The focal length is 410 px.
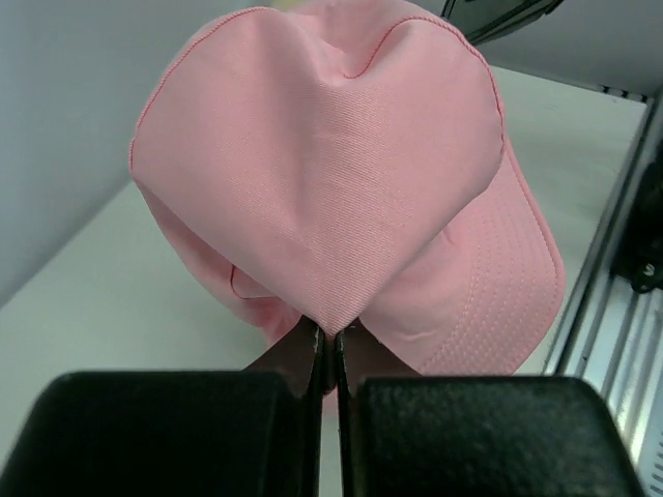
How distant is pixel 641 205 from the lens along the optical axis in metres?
0.533

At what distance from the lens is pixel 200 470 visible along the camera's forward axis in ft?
0.095

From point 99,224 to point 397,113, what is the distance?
0.680m

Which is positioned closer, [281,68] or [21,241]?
[281,68]

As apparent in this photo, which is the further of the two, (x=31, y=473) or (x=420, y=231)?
(x=420, y=231)

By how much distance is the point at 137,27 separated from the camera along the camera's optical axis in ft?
2.089

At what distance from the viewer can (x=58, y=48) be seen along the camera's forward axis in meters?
0.554

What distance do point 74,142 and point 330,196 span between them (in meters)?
0.652

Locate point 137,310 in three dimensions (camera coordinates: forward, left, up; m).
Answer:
(0.573, 0.276, -0.090)

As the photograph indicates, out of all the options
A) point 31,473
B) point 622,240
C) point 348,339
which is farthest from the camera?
point 622,240

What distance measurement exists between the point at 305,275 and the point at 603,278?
54.5 cm

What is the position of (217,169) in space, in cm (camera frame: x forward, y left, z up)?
(13.1, 3.7, 2.5)

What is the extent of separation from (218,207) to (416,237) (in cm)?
6.3

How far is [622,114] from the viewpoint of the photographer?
66.5 centimetres

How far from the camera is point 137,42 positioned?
2.120 feet

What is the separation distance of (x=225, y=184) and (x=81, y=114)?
62.0 centimetres

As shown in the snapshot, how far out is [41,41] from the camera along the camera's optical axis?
1.754 ft

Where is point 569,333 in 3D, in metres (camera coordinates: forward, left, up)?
(0.491, -0.296, -0.108)

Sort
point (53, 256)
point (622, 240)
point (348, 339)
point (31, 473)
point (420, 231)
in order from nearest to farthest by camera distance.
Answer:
point (31, 473), point (348, 339), point (420, 231), point (622, 240), point (53, 256)

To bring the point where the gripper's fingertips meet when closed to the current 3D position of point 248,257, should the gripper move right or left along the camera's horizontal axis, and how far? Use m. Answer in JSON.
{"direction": "left", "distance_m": 0.024}

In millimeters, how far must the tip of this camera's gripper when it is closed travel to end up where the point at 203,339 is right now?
433

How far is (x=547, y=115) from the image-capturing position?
0.674 metres

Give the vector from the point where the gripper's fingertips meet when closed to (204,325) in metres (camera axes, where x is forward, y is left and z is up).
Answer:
(0.395, 0.169, -0.089)

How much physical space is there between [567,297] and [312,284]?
0.508 metres

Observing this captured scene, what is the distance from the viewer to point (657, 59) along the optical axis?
70.3 centimetres

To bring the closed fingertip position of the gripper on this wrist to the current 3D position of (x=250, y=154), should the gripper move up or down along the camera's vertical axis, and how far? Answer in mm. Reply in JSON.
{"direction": "up", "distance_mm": 48}

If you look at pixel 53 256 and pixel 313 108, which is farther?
pixel 53 256
